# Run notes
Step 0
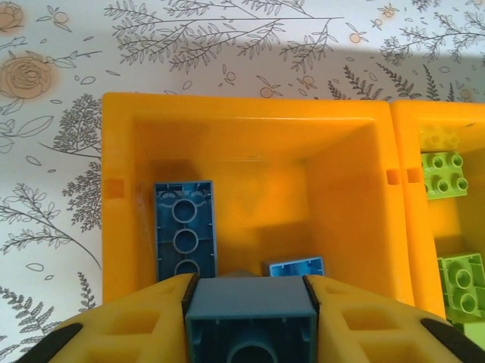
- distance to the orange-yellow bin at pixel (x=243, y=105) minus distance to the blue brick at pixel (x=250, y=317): 0.047 m
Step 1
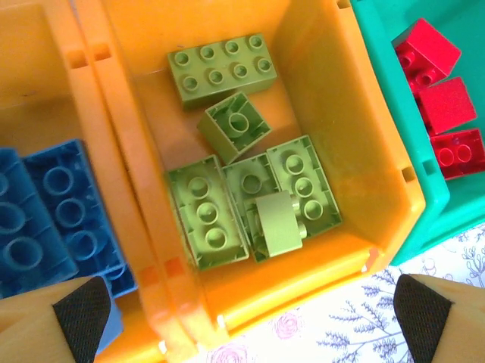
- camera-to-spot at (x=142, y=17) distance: 0.137 m
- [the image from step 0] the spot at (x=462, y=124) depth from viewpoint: 0.140 m
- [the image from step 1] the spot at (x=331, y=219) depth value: 0.196 m
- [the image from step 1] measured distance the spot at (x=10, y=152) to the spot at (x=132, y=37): 0.078 m
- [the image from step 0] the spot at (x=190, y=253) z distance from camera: 0.155 m
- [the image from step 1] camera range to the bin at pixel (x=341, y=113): 0.163 m
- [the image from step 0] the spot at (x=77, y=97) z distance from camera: 0.177 m
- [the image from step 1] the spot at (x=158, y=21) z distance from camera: 0.144 m
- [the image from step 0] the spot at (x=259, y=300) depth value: 0.075 m
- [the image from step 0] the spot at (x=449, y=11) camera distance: 0.251 m
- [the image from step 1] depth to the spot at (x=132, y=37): 0.148 m
